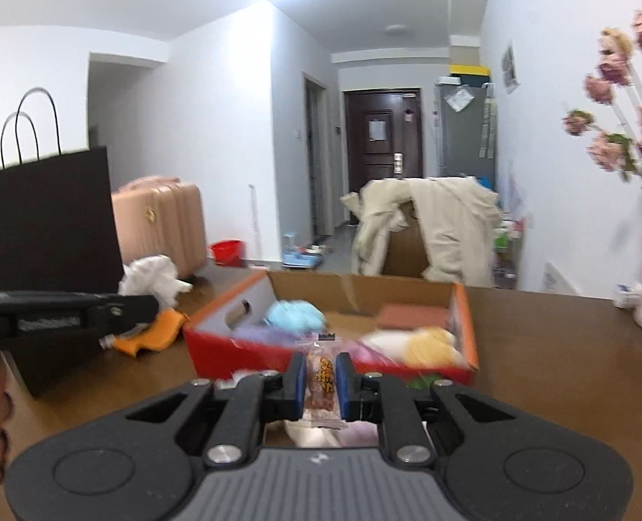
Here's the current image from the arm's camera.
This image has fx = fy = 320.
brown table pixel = (x=557, y=361)
